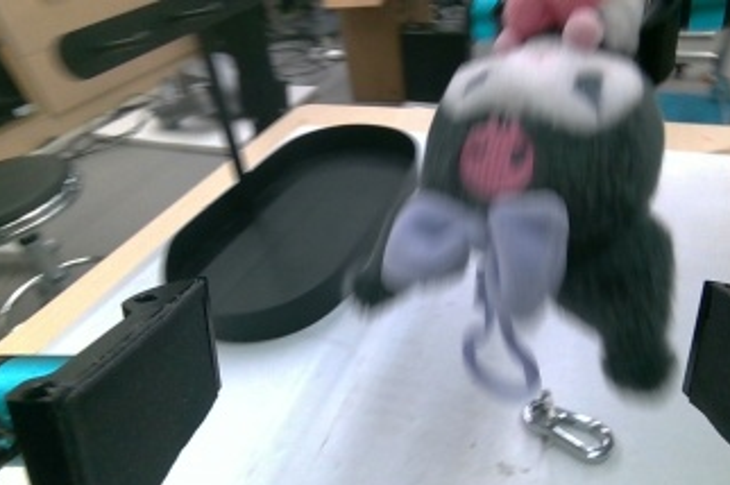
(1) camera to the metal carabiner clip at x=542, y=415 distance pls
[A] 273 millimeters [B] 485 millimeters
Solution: A
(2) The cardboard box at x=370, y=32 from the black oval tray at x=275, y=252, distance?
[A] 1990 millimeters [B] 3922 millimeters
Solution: A
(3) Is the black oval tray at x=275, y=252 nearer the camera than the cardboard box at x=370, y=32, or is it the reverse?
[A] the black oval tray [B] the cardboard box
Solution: A
